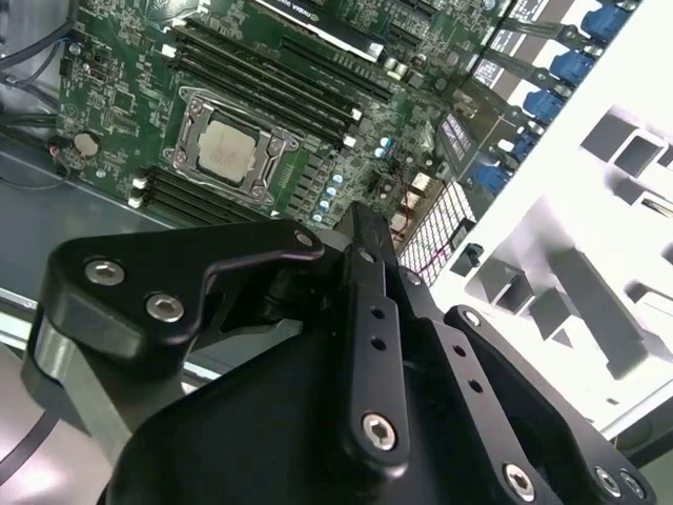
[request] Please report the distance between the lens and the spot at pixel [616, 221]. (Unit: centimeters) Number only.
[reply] 36.3
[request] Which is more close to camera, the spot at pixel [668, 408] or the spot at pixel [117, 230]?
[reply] spot at pixel [117, 230]
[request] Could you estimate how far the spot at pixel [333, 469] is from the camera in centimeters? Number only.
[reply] 6.2
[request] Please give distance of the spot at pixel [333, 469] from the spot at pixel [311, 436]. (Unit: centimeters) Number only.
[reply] 0.7
